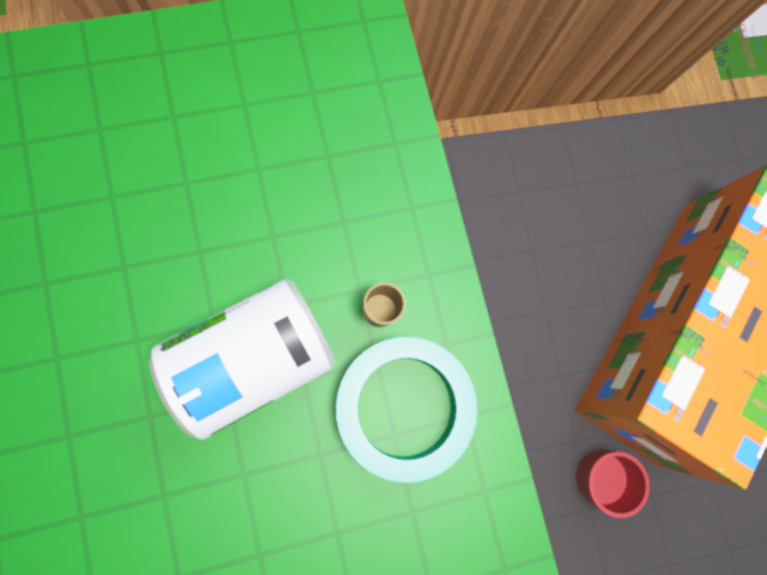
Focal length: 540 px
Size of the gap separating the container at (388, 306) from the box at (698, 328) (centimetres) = 16.4
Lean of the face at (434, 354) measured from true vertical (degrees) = 90
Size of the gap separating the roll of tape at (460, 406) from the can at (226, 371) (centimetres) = 1.2
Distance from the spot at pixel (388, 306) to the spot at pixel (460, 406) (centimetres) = 9.6
